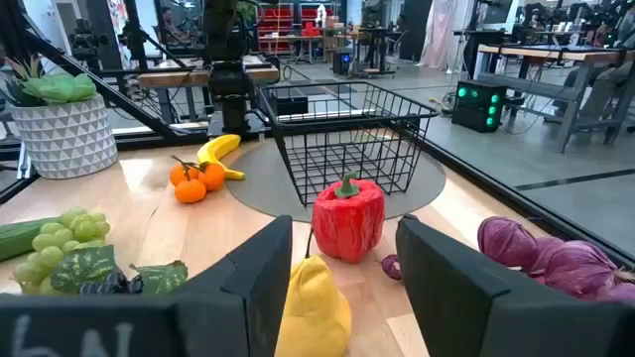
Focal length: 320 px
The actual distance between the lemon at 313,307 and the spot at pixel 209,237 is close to 22 cm.
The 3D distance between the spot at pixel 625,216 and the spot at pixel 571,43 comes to 238 cm.
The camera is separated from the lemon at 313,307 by 21 cm.
